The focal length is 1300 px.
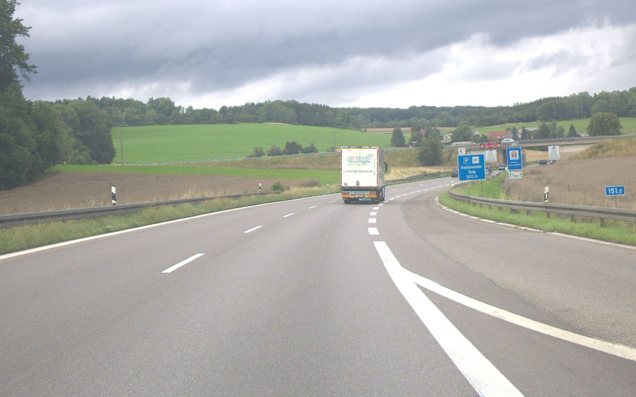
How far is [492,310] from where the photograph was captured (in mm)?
15665

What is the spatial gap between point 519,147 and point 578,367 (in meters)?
42.1

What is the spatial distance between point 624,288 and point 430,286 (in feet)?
9.15

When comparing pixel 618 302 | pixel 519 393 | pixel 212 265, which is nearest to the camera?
pixel 519 393

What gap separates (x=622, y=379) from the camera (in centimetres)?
1016

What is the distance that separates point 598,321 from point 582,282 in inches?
209

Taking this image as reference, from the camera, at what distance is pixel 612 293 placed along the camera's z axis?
18036 millimetres

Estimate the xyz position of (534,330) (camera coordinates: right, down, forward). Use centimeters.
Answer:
(229, 138, 1374)

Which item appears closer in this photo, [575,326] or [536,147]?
[575,326]

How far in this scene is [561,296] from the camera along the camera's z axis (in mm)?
17449

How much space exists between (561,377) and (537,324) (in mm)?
3779

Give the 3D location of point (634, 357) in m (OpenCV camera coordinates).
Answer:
(2.80, 1.40, 11.51)

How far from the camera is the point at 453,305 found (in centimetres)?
1634

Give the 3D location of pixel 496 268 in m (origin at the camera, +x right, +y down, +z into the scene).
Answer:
(3.19, 1.25, 23.22)

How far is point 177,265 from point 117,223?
16.9 meters

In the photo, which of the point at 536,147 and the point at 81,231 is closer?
the point at 81,231

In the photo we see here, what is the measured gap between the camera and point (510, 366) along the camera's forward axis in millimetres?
10878

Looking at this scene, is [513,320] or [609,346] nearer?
[609,346]

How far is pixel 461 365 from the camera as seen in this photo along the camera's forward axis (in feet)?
35.7

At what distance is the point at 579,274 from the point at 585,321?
720 cm

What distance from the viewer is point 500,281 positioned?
20.0 metres

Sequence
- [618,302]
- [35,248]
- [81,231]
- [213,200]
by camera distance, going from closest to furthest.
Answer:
[618,302], [35,248], [81,231], [213,200]

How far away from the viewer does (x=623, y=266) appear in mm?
23566
